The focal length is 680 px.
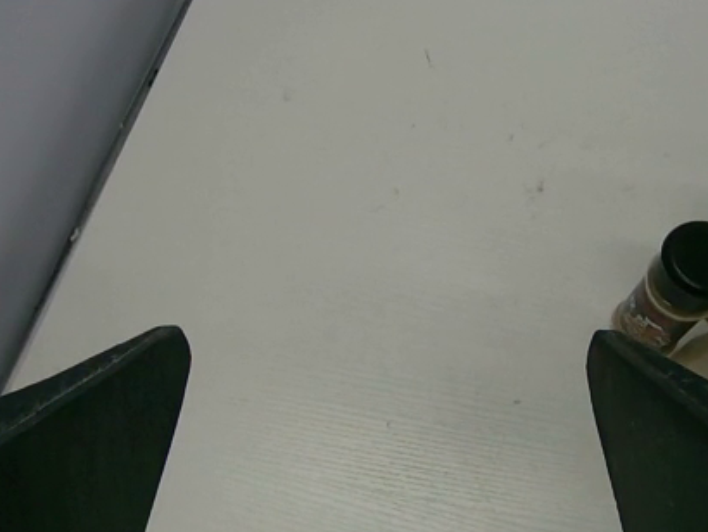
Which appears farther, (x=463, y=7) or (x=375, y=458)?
(x=463, y=7)

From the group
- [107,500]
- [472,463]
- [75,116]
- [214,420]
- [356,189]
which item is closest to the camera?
[107,500]

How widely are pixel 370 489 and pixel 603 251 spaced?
20.4 centimetres

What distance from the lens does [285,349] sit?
1.342 feet

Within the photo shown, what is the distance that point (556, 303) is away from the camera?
1.326ft

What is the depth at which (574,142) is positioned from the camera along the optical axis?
1.481 feet

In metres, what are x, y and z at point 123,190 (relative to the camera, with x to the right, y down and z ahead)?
(-0.155, -0.051, 0.470)

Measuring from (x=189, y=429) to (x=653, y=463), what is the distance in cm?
32.6

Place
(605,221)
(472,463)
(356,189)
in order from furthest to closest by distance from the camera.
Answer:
(356,189), (605,221), (472,463)

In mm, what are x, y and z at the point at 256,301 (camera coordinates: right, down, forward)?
(-59, 22, 425)

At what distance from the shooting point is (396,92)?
483 millimetres

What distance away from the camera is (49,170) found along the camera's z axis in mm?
487

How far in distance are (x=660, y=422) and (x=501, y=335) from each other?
297 mm

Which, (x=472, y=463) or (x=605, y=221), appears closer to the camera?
(x=472, y=463)

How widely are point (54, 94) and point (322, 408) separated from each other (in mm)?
287

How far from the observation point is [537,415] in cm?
37.7

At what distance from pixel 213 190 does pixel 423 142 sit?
146 millimetres

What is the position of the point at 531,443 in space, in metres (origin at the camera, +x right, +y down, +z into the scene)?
(0.099, 0.099, 0.371)

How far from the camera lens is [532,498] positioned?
35.8 cm

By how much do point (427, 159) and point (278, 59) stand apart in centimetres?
14.2

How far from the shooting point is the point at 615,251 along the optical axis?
1.361 feet

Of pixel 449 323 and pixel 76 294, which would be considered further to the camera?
pixel 76 294

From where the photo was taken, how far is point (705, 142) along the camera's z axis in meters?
0.442
